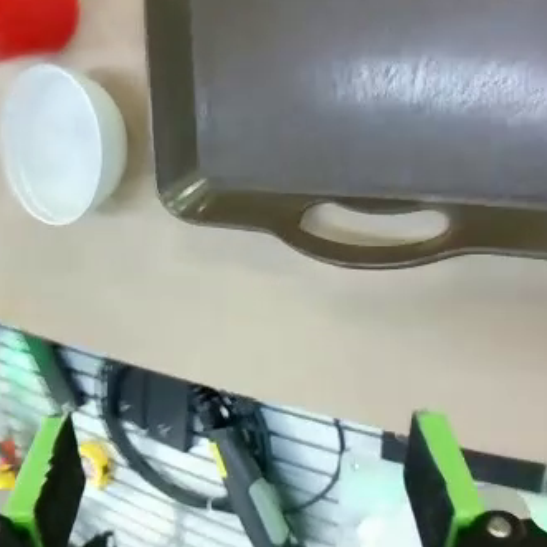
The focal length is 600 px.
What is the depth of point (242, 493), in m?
0.572
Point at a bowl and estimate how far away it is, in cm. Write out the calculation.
Position in the image: (63, 146)
Edges: (62, 66), (62, 225)
Size in the image = 225 - 66 = 159 px
Physical size: about 11.8 cm
Depth = focal length * physical size / size in the image = 600 * 11.8 / 159 = 44.5 cm
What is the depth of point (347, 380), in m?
0.362
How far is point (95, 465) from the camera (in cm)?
75.6
